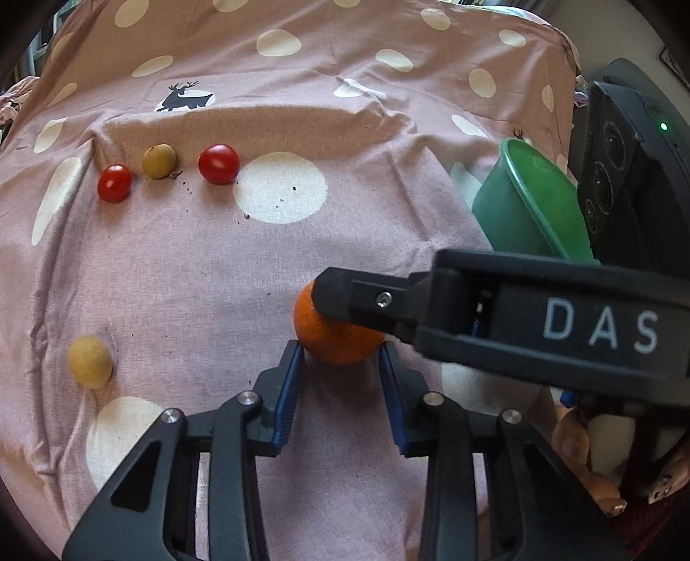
**Compared with the green bowl at (517, 215), is the orange fruit at (332, 341) farther from the camera?**
No.

**Which one is deeper in the image, point (468, 418) or point (320, 387)? Reply in plain English.**
That's point (320, 387).

**Which is more close to camera, the pink cloth at (181, 267) or point (417, 378)? Reply in plain English.**
Point (417, 378) is closest.

**Report the depth value at point (503, 382). I need it in inches. Reply in plain English.**
Somewhere near 5 in.

**Point (370, 291) and point (162, 335): which one is nearer to the camera? Reply in plain English.**
Point (370, 291) is closer to the camera.

**dist point (468, 418) to the orange fruit at (332, 341) in inches? Reply in plain English.**
Looks like 2 in.

**If I'm looking through this camera, how far away is point (258, 412) in inches? Reply in plain English.**
3 in or so.

**Estimate how far point (320, 387) lies from point (258, 412) in the physical scene. I need it in inches. Reply in plain English.**
About 2 in.

